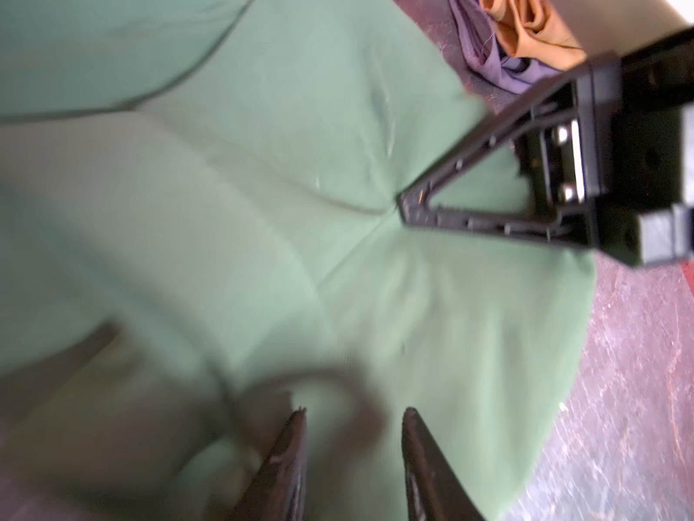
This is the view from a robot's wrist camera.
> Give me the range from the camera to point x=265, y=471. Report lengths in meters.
Roughly 0.070 m
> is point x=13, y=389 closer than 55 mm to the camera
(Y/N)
N
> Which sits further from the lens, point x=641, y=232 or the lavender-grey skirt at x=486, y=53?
The lavender-grey skirt at x=486, y=53
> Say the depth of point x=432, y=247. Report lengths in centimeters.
Roughly 12.9 cm
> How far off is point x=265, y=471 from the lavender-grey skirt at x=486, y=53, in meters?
Roughly 0.291 m
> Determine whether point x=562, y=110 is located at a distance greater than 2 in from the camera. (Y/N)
Y
